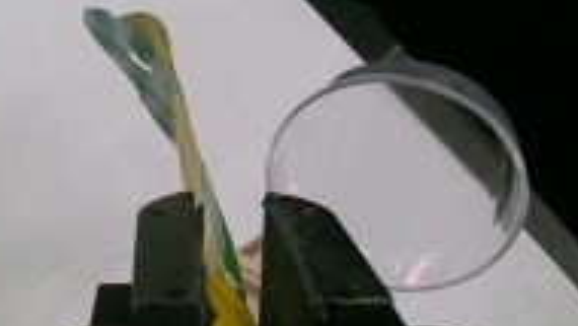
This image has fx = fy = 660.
What depth would a depth sensor at the camera report for the surface at x=327, y=275 (millimeters)? Answer in a sentence.
That's 86 millimetres.
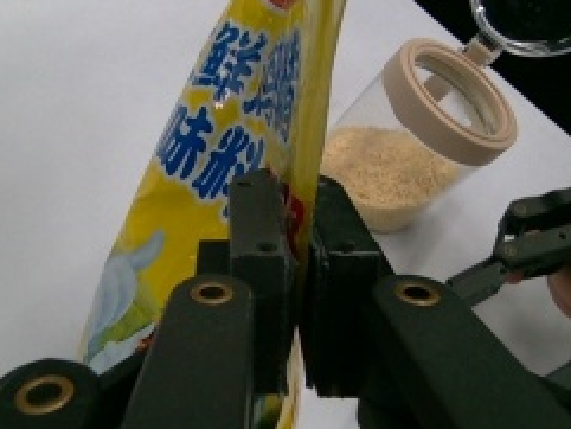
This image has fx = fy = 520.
What depth would a depth sensor at the camera report for the surface at x=356, y=250 (millimeters)? Answer in a sentence.
That's 82 millimetres.
